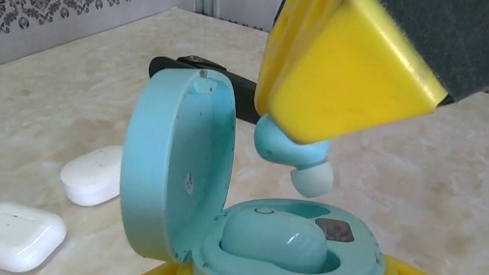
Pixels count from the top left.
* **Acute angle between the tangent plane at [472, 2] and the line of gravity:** 25 deg
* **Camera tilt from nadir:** 55 deg
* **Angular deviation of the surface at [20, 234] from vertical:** 87 deg
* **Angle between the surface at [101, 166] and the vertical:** 84 deg
